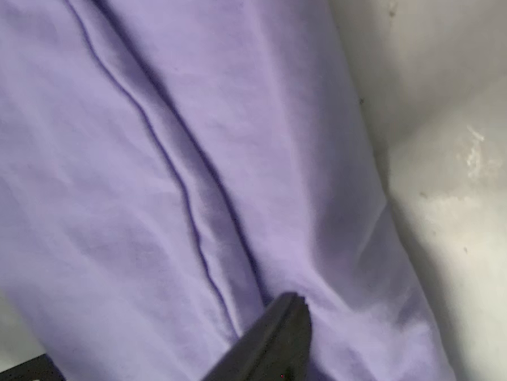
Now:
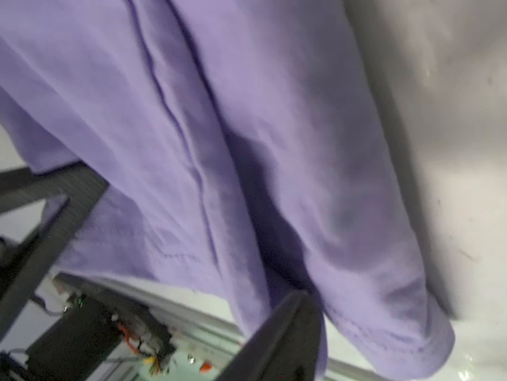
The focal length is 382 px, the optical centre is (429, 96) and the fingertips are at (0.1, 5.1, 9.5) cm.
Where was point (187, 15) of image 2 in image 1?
[234, 196]
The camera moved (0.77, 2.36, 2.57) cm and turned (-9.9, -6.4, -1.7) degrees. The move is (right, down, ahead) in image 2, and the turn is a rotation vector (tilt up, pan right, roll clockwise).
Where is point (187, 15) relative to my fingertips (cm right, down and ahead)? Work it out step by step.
In image 1: (234, 196)
Lens distortion: small, but non-square pixels can throw off triangulation
Depth ≈ 8.6 cm
Right of the camera = (x - centre x) * depth / focal length = (187 - 429) * 8.6 / 382 = -5.4 cm
Down from the camera = (y - centre y) * depth / focal length = (15 - 96) * 8.6 / 382 = -1.8 cm
Offset = (right, down, depth) - fingertips = (-5.4, -1.8, 8.6) - (0.1, 5.1, 9.5) = (-5.5, -6.9, -0.9) cm
Would the fingertips close on that exact spot? no
